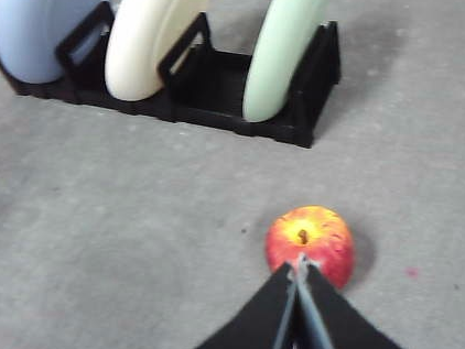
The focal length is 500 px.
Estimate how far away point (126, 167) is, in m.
0.536
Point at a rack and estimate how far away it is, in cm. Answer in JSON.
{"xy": [179, 90], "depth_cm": 57.1}
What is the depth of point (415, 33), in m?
0.625
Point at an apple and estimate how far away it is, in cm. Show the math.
Position in the image: (312, 241)
Opposite edges: (268, 231), (354, 254)
Apparent size = √((354 − 268)² + (254 − 231)²) = 89 px
Actual size ≈ 7.0 cm
Distance = focal length × actual size ÷ apparent size = 500 × 7.0 ÷ 89 = 39.3 cm
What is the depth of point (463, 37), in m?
0.608
